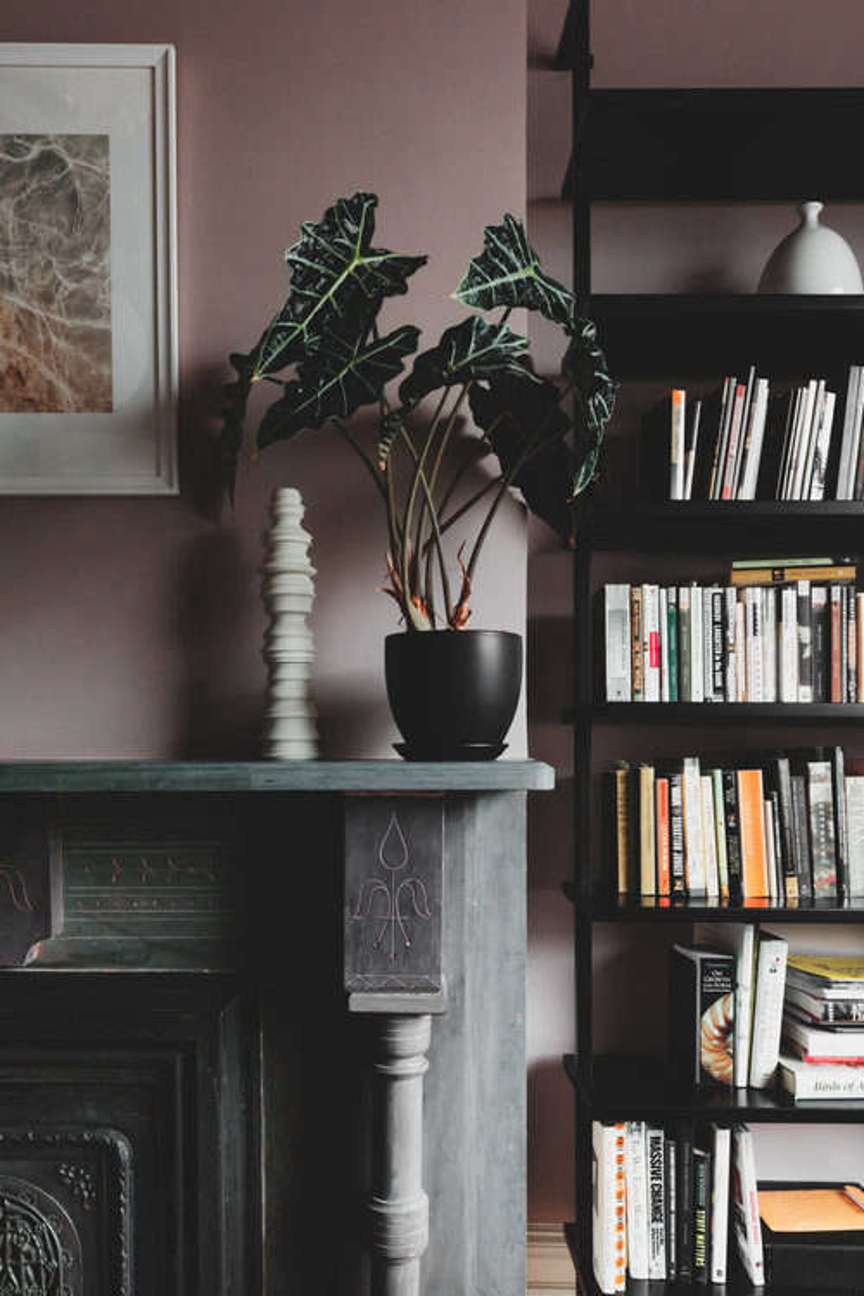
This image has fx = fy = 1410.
[request] how long is the white stacked ceramic sculpture actually, not in the image
I need it in cm.
[reply] About 51 cm.
[request] In this image, is the black ceramic plant pot narrower than 16 cm?
[reply] Nope.
[request] How long do you think the plant pot saucer is in cm?
[reply] About 20 cm.
[request] 10 cm of clearance, enough for the white stacked ceramic sculpture?
[reply] Yep.
